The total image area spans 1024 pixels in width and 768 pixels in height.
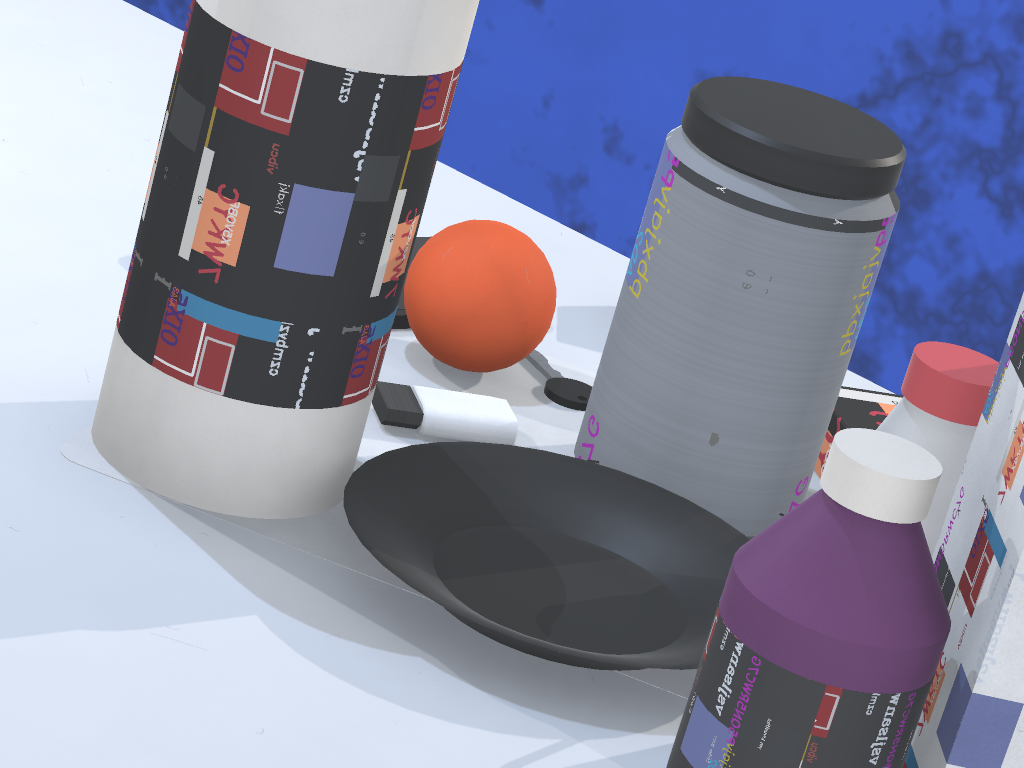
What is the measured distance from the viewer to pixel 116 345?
1.062m

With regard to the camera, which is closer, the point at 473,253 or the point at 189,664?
the point at 189,664

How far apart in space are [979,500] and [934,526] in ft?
0.174

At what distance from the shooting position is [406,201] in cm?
103.2

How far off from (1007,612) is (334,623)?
0.234 meters

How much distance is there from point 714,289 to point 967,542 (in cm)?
21.3

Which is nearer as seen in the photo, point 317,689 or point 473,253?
point 317,689

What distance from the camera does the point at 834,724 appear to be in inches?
34.01

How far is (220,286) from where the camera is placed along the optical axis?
3.360 ft

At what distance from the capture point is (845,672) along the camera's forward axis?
2.815ft

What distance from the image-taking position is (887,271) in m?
1.676

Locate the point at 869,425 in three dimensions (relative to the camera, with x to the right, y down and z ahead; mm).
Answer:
(132, 15, 1203)

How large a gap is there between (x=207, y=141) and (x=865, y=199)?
22.8 cm

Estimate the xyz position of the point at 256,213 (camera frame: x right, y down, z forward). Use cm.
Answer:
(-7.9, -5.3, 101.3)

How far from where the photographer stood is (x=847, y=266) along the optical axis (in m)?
1.096

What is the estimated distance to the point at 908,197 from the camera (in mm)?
1662
